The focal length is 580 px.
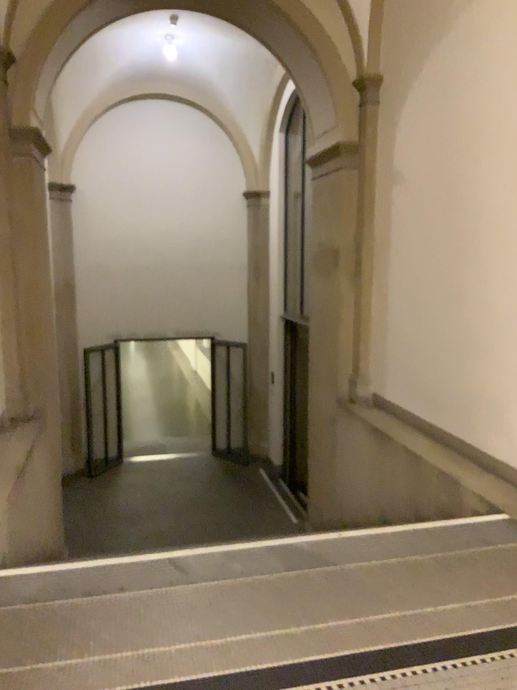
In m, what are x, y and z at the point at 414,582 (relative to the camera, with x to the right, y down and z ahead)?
(0.71, 1.10, 2.66)

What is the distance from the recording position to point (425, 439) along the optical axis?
471cm

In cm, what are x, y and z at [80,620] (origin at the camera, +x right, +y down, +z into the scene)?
(-73, 113, 238)

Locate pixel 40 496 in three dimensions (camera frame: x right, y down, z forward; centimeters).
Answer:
(-157, 109, 414)

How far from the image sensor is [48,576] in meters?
2.66

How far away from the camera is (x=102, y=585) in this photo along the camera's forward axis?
103 inches

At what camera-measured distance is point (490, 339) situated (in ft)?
12.9

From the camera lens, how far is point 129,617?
239 cm

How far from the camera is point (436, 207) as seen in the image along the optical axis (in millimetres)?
4559

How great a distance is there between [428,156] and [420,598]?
3.44 meters

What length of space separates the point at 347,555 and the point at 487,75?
3.19m

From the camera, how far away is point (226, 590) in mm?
2572

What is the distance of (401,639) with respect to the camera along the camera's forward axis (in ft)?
7.42

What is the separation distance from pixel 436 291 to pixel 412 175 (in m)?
1.08

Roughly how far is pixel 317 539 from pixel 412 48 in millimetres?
4112

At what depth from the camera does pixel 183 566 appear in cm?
275

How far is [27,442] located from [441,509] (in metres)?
3.09
